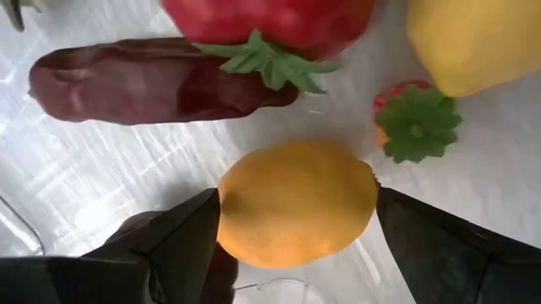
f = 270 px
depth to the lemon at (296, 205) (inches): 4
